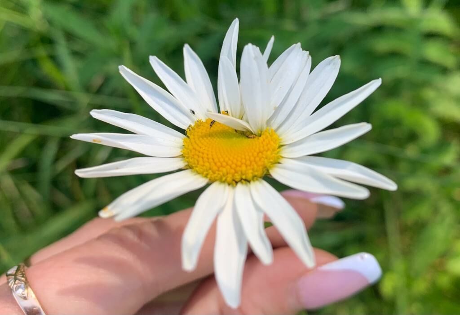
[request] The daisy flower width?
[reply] 5 cm
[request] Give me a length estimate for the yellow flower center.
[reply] 2 cm
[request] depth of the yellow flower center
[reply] 11 cm
